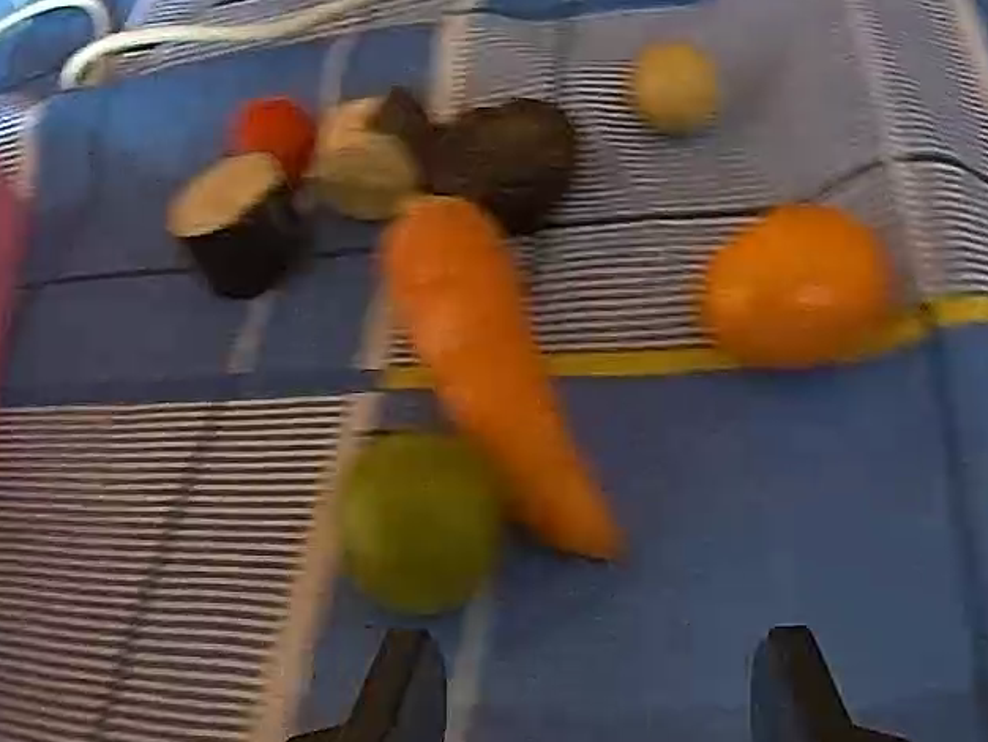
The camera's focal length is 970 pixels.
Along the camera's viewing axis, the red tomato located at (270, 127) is 27.3 centimetres out.
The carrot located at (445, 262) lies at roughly 20.9 centimetres from the camera.
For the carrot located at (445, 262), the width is 2.2 centimetres.
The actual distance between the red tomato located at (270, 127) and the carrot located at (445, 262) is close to 10.4 centimetres.
